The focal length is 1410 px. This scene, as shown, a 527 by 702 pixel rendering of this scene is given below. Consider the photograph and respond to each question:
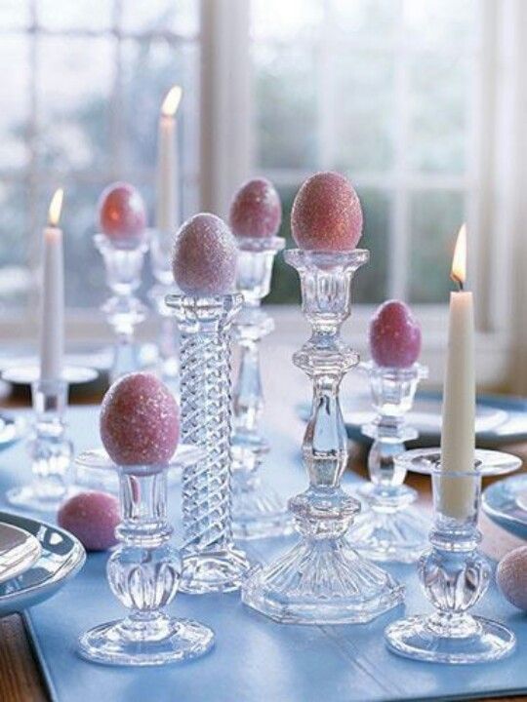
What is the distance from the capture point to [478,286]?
4.19m

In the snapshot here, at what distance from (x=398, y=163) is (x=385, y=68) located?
0.91 feet

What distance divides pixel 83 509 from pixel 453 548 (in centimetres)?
40

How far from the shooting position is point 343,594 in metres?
1.02

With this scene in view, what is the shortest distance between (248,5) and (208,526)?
2920mm

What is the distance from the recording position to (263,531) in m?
1.27

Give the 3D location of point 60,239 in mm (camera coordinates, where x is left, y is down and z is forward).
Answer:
(203, -112, 1409)

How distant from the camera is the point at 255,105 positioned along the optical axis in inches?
156

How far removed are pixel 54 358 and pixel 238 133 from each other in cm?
252

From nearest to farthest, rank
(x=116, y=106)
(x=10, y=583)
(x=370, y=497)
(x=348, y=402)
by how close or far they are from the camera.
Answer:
(x=10, y=583)
(x=370, y=497)
(x=348, y=402)
(x=116, y=106)

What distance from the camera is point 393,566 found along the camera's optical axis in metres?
1.17

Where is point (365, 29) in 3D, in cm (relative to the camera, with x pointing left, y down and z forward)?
(-29, -92, 404)

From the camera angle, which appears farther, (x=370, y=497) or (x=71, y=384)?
(x=71, y=384)

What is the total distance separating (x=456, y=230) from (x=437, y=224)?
6cm

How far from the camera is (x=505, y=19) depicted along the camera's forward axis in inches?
159

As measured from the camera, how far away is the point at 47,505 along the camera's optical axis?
138 cm

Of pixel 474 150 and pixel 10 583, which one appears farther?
pixel 474 150

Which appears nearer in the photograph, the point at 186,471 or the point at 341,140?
the point at 186,471

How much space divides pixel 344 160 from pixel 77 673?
3.33 m

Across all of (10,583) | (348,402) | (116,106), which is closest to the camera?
(10,583)

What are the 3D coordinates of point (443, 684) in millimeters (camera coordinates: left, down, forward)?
(-110, 204, 859)

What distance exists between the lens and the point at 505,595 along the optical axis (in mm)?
1029

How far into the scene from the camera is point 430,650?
92 cm
